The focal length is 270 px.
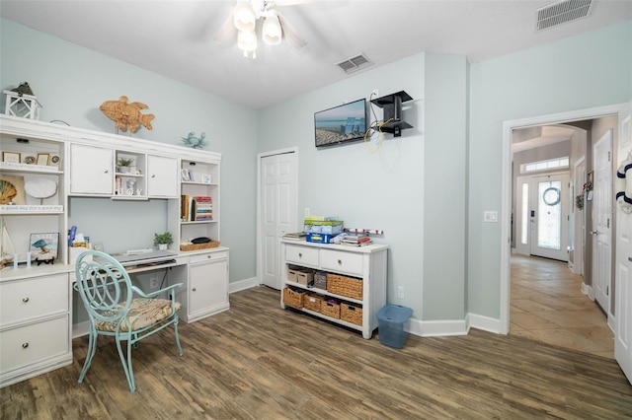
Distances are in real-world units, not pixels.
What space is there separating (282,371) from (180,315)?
156cm

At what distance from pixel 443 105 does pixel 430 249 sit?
4.88 feet

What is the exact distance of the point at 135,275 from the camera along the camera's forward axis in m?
2.99

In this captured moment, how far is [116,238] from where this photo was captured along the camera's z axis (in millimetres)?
2873

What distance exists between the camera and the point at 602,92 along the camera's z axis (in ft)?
7.57

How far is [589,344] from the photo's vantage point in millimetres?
2484

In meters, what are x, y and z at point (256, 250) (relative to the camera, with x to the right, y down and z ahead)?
(-0.97, 0.67, 4.35)

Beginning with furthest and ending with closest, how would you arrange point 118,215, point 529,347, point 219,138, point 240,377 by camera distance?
1. point 219,138
2. point 118,215
3. point 529,347
4. point 240,377

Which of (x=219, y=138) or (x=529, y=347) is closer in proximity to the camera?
(x=529, y=347)

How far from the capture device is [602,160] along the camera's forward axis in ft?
10.3

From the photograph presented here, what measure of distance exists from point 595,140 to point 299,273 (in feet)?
13.8

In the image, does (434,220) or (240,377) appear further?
(434,220)

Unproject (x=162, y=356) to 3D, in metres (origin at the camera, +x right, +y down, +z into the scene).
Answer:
(-1.32, 1.26, 2.30)

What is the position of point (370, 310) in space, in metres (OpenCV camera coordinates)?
(0.54, 0.98, 2.62)

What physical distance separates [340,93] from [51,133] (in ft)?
9.46

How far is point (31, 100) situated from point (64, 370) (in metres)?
2.24

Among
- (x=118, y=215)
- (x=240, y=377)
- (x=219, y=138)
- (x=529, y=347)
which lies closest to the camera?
(x=240, y=377)

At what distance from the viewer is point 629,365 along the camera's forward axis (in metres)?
1.92

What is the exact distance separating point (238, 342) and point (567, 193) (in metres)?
7.88

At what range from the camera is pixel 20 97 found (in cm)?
221

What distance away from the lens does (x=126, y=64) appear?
296 centimetres

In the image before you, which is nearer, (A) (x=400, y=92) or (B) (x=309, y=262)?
(A) (x=400, y=92)

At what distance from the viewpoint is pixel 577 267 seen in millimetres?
5188
